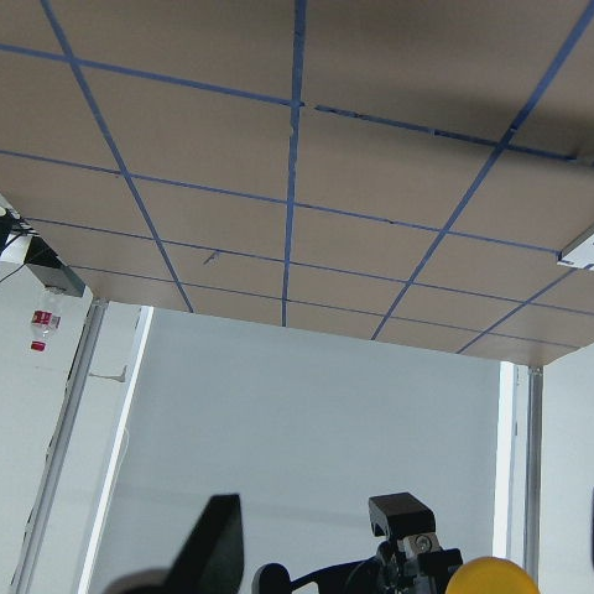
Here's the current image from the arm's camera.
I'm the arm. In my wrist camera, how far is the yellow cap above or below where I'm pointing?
down 65 millimeters

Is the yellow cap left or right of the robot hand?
right

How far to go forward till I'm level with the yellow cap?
70 millimeters

